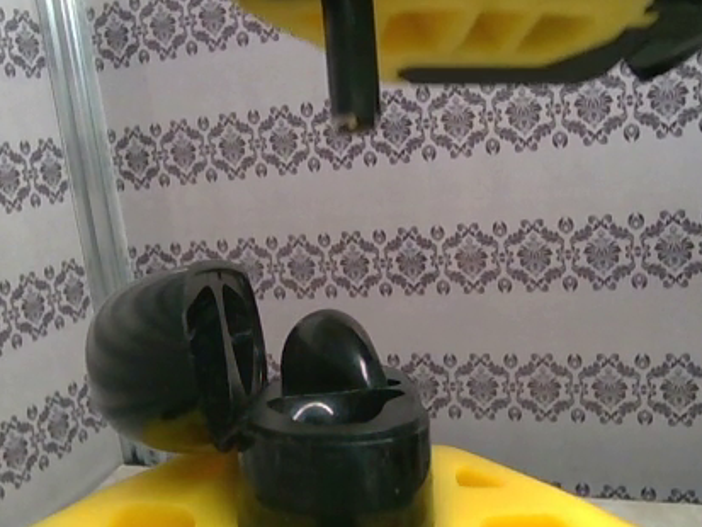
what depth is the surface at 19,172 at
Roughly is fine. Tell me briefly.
Depth: 67 cm.
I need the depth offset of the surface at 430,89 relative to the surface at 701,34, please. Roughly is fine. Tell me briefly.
51 cm behind.
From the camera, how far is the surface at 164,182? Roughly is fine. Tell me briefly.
74 cm.
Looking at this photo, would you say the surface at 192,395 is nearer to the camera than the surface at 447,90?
yes
